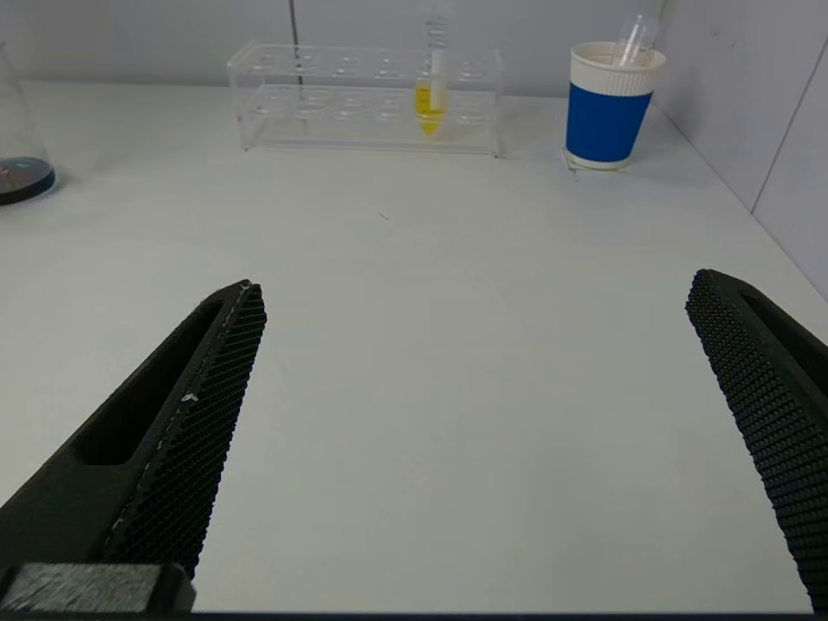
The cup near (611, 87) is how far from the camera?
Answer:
Close to 45.0 cm.
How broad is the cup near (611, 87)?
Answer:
6.3 cm wide.
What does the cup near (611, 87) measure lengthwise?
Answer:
around 9.0 cm
